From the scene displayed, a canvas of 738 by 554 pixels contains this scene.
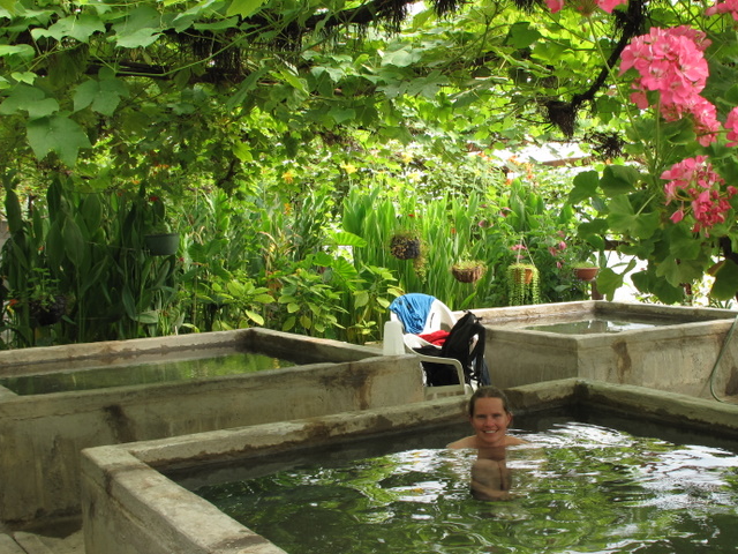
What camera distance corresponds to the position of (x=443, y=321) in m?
7.05

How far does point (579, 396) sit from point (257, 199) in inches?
221

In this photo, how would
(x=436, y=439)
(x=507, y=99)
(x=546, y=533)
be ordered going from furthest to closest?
(x=507, y=99) > (x=436, y=439) > (x=546, y=533)

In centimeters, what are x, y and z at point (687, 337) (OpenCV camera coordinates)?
(239, 45, 645)

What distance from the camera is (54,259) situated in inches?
250

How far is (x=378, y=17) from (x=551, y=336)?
119 inches

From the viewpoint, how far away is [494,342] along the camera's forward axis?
6.70 m

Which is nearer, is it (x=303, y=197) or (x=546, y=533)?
(x=546, y=533)

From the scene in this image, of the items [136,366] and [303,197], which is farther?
[303,197]

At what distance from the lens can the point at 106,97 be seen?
150 inches

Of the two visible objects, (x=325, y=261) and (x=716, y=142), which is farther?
(x=325, y=261)

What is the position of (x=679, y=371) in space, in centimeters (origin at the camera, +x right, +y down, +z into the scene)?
(231, 70, 642)

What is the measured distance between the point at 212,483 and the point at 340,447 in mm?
559

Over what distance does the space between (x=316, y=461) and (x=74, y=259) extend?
136 inches

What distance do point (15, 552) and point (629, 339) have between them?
160 inches

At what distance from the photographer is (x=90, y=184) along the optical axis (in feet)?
25.0

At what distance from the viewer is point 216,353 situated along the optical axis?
22.2ft

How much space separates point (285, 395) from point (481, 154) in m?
8.36

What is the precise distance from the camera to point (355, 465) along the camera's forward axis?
11.8 feet

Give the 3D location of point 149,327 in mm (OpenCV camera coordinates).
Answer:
(-1670, 385, 6923)

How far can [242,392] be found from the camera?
4679mm

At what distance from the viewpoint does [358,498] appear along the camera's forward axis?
3.35 meters

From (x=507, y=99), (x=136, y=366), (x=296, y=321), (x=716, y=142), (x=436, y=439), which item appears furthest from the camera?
(x=296, y=321)
